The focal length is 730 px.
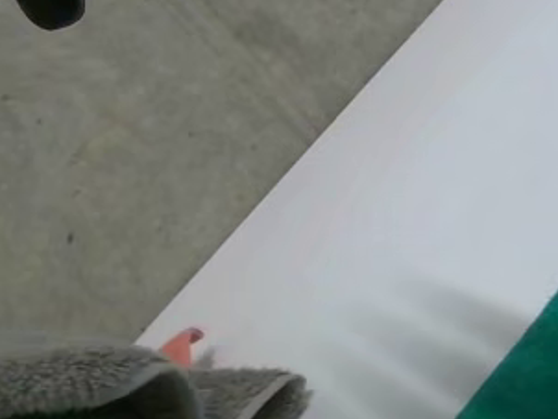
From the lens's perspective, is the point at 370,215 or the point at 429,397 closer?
the point at 429,397

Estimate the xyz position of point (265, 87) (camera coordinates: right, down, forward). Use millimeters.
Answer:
(-11, -109, 647)

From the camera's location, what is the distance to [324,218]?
1.699ft

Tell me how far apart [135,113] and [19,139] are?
0.093m

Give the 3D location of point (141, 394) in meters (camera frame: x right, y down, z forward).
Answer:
(-0.051, 0.069, 0.278)

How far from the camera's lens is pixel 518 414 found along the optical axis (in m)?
0.258

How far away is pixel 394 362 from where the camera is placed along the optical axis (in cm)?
33.3

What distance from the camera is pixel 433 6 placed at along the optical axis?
69.3 cm

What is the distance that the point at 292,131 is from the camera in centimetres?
66.1

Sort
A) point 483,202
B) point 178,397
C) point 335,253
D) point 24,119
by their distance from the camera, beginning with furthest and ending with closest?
point 24,119
point 335,253
point 483,202
point 178,397

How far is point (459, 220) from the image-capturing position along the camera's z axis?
1.243ft

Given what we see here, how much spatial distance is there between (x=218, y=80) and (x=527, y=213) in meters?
0.360

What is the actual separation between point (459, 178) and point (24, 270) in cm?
36.6

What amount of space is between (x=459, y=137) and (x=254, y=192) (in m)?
0.249

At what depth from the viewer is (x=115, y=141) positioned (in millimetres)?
611

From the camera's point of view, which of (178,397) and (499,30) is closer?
(178,397)

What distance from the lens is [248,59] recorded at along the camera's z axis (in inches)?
25.20

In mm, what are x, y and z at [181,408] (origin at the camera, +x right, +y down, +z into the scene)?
(-37, 77, 288)

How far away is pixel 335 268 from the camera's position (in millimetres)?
446

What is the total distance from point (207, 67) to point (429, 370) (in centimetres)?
39.1

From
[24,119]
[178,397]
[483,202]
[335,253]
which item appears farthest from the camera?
[24,119]

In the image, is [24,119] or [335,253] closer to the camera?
[335,253]

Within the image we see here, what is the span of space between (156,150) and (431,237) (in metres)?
0.306
